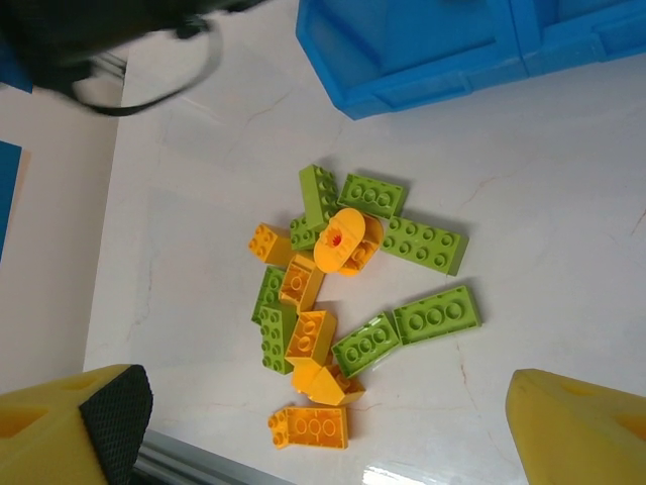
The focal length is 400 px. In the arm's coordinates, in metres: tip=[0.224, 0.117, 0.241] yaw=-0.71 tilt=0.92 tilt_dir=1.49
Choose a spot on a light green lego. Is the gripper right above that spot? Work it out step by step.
Light green lego: at (434, 248)
Spot straight below the gripper: (530, 354)
Error right in the picture ≈ -0.056 m
Error up in the picture ≈ 0.079 m
Picture right, in the arm's axes = (cos(yaw), sin(yaw)) = (cos(-0.71), sin(-0.71)) = (0.758, -0.652)
Picture up, in the arm's axes = (-sin(yaw), cos(yaw)) = (0.652, 0.758)
Move = error right × picture right + error up × picture up = -0.056 × (0.758, -0.652) + 0.079 × (0.652, 0.758) = (0.009, 0.096) m
New position = tip + move = (0.224, 0.117) + (0.009, 0.096) = (0.233, 0.213) m
Distance to move = √(0.009² + 0.096²) = 0.096 m
Lined up (within 0.02 m)? 0.096 ≥ 0.02, so no
